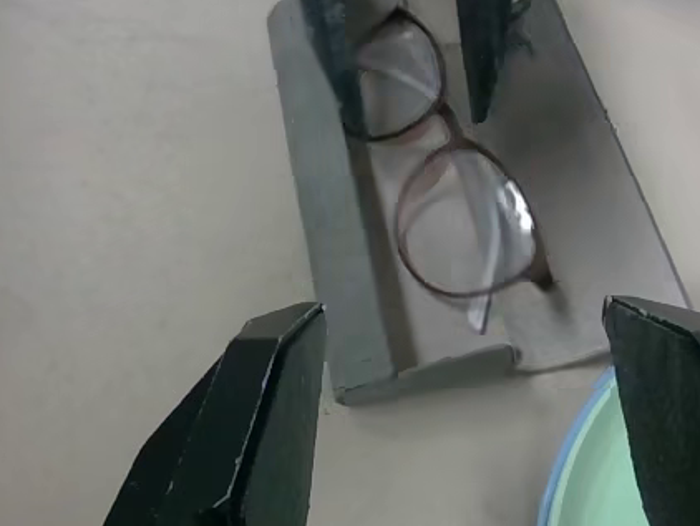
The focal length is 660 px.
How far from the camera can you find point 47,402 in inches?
7.99

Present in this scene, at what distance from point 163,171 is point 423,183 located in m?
0.094

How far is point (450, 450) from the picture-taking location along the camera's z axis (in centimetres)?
21.3

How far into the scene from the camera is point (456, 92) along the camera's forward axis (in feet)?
0.841

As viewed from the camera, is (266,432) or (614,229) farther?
(614,229)

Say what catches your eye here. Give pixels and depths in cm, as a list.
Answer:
- light blue plate (554, 521): 19.0 cm

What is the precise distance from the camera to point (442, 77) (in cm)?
24.6

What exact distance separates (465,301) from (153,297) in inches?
4.07

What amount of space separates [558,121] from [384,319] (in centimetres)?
10.9

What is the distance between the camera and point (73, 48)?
0.255 meters

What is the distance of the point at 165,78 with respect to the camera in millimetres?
256

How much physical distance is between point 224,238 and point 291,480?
0.163 m

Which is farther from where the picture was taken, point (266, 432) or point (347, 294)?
point (347, 294)

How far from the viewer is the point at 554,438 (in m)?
0.219

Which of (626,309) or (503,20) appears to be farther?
(503,20)

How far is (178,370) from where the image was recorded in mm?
213

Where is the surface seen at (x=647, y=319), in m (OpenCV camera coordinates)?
(0.041, 0.008, 0.088)

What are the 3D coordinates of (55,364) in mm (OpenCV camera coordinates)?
(-91, 31, 208)
